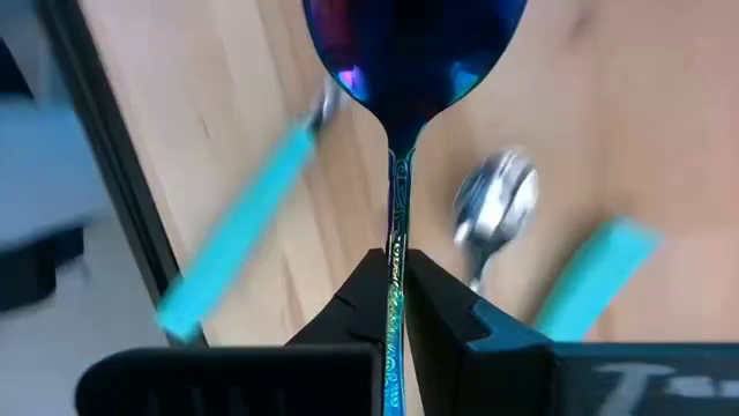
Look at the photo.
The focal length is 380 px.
Of the two upright gridlines in a rule-of-thirds overlay, which one, left or right, is closer to the plain silver spoon seen at column 497, row 198?
Right.
A puck slides from the teal handle seen at column 199, row 288 horizontally toward the right border of the image. Will it go over the image's central vertical line?
Yes.
Would a robot that believes the plain silver spoon seen at column 497, row 198 is further right than the teal handle seen at column 199, row 288 in this view be mistaken?
No.
If the screen darkens row by row starting at the bottom, which of the plain silver spoon seen at column 497, row 198 or the teal handle seen at column 199, row 288 goes dark first?
The teal handle.
